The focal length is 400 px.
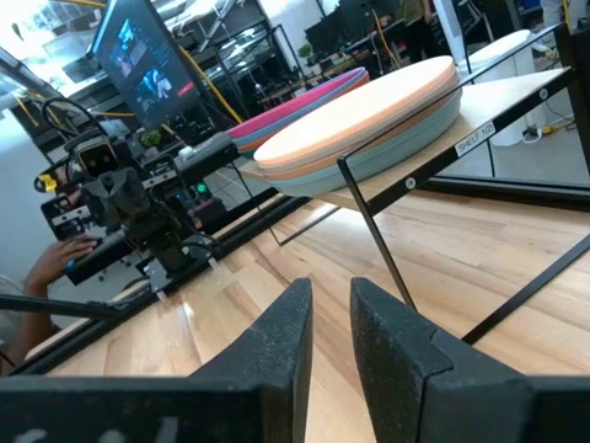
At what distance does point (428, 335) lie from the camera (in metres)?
0.071

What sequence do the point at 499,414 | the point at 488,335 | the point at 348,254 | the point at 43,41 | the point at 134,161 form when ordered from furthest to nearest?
the point at 43,41 → the point at 134,161 → the point at 348,254 → the point at 488,335 → the point at 499,414

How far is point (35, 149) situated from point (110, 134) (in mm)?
4819

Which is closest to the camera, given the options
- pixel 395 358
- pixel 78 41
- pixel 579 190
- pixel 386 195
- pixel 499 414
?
pixel 499 414

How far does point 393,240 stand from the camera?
0.497 m

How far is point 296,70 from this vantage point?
430.1 cm

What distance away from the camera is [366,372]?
87 millimetres

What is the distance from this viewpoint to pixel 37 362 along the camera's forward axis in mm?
678

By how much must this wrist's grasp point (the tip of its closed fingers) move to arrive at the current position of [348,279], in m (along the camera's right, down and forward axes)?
(0.051, 0.049, 0.357)

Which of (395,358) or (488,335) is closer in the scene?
(395,358)

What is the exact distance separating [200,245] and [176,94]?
63.9 centimetres

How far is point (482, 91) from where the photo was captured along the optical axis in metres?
0.327

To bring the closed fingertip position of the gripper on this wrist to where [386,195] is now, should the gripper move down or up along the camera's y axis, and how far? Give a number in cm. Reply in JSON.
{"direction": "up", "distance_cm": 3.6}

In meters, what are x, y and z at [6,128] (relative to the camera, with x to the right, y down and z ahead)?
(-3.166, -1.019, 4.360)

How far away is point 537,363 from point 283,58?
441.7 centimetres

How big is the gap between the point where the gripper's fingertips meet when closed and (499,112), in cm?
23.0

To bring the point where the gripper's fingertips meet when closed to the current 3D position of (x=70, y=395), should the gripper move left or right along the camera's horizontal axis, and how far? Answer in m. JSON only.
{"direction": "left", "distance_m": 0.031}

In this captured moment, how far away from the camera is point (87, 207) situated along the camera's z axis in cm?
54.1

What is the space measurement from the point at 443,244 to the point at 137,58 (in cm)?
114.7

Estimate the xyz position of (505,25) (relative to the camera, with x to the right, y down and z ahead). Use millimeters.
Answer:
(2017, -1874, 3779)

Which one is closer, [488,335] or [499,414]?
[499,414]

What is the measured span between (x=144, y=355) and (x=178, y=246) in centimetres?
22.1

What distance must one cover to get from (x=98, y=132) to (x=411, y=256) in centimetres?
46.7

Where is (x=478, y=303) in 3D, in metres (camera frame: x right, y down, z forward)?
(0.154, 0.069, 0.332)

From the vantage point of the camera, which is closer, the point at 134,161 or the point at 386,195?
the point at 386,195

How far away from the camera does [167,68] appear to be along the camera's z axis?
1139mm

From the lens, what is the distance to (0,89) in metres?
4.007
